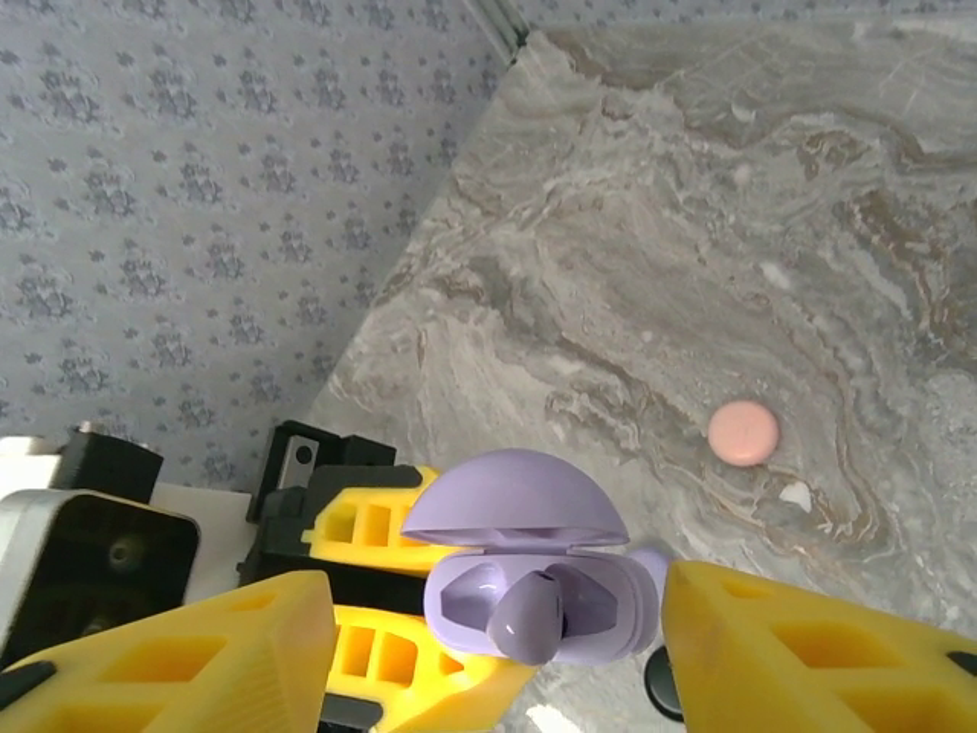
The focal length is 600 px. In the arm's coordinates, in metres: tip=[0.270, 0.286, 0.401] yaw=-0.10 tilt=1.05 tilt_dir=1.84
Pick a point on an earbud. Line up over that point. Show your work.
Earbud: at (530, 619)
Where the gripper would land: (558, 606)
Offset right in the picture ≈ -0.005 m
Offset up in the picture ≈ -0.001 m
Picture right, in the arm's axes = (cos(yaw), sin(yaw)) = (cos(-0.10), sin(-0.10)) = (0.995, -0.100)
Picture up, in the arm's axes = (-sin(yaw), cos(yaw)) = (0.100, 0.995)
Move = offset right × picture right + offset up × picture up = -0.005 × (0.995, -0.100) + (-0.001) × (0.100, 0.995) = (-0.005, 0.000) m
Goal = tip + move = (0.270, 0.286) + (-0.005, 0.000) = (0.265, 0.286) m
Length of the move = √((-0.005)² + 0.000²) = 0.005 m
Lined up to begin with (within 0.02 m)? 0.005 < 0.02, so yes
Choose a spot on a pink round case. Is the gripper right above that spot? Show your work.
Pink round case: at (744, 432)
Where the gripper would land: (558, 606)
Offset right in the picture ≈ -0.008 m, after correcting for the viewing angle (in raw pixels, the point is right of the landing spot)
Offset up in the picture ≈ 0.153 m
Picture right, in the arm's axes = (cos(yaw), sin(yaw)) = (cos(-0.10), sin(-0.10)) = (0.995, -0.100)
Picture up, in the arm's axes = (-sin(yaw), cos(yaw)) = (0.100, 0.995)
Move = offset right × picture right + offset up × picture up = -0.008 × (0.995, -0.100) + 0.153 × (0.100, 0.995) = (0.007, 0.153) m
Goal = tip + move = (0.270, 0.286) + (0.007, 0.153) = (0.277, 0.439) m
Length of the move = √(0.007² + 0.153²) = 0.153 m
Lined up (within 0.02 m)? 0.153 ≥ 0.02, so no
